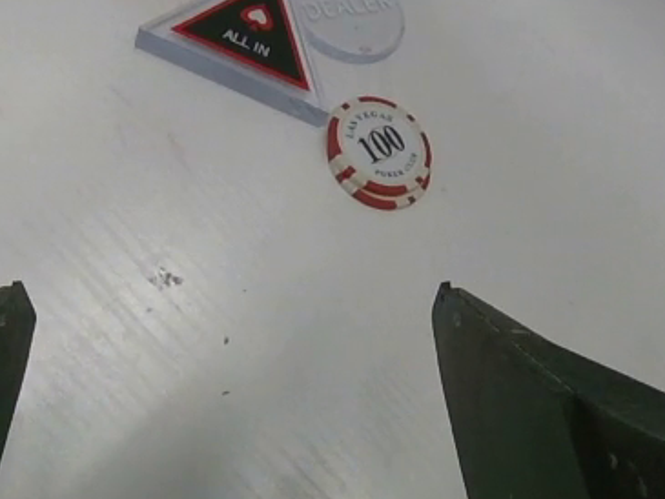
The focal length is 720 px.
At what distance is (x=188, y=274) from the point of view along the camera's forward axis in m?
0.21

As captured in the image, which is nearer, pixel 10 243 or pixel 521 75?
pixel 10 243

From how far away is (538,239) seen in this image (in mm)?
277

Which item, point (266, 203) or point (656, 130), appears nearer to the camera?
point (266, 203)

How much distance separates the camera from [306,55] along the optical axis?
0.26 m

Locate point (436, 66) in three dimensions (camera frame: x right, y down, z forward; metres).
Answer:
(0.042, -0.075, 0.293)

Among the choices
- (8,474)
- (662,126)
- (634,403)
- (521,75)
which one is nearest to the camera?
(634,403)

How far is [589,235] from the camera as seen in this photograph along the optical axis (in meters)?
0.29

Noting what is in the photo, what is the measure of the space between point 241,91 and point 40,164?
75 mm

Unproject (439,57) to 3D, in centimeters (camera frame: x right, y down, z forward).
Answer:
(4.4, -7.9, 29.6)

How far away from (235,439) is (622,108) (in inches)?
9.15

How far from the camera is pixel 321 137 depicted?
0.26 m

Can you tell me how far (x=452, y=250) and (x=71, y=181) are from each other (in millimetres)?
132

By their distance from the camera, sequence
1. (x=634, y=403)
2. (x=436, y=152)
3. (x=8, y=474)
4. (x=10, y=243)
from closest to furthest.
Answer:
(x=634, y=403) < (x=8, y=474) < (x=10, y=243) < (x=436, y=152)

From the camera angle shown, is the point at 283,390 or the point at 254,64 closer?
the point at 283,390

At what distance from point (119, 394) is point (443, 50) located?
19.3 cm

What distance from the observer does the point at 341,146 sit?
25.3 cm

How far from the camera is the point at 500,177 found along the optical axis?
0.926 ft

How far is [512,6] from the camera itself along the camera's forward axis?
328 millimetres

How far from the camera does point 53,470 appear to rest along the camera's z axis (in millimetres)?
179

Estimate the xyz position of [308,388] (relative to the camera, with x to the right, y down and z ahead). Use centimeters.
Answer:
(-0.8, 4.2, 21.7)

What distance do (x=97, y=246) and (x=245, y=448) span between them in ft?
0.24

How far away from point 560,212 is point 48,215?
19.1 cm
